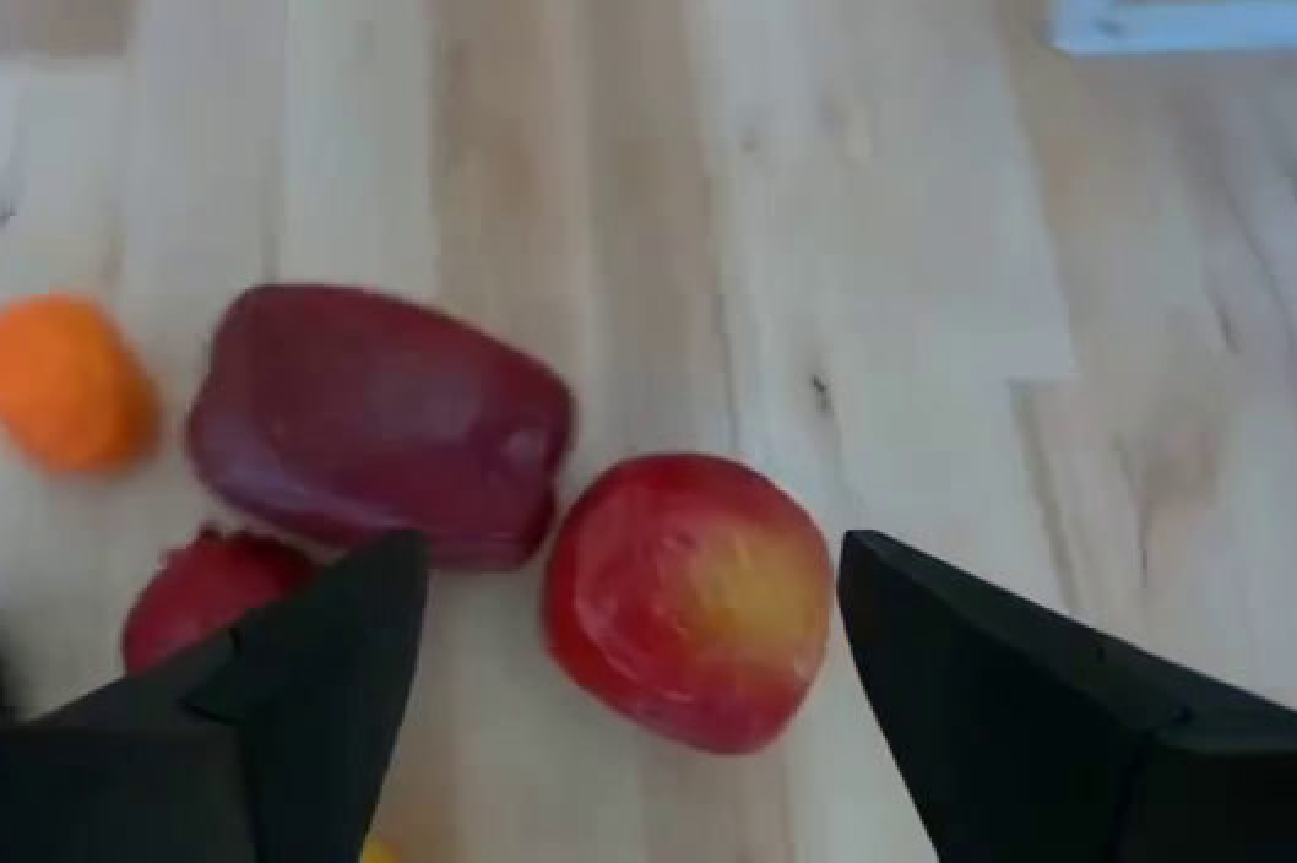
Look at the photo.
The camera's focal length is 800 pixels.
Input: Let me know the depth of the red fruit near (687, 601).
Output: 14.6 cm.
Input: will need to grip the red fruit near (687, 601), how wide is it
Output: 5.5 cm.
